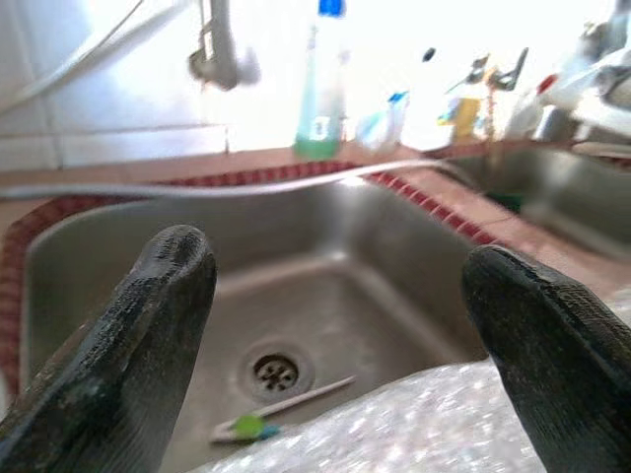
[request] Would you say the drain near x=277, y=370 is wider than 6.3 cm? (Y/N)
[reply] Y
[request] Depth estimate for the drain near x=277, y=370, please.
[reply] 0.454 m
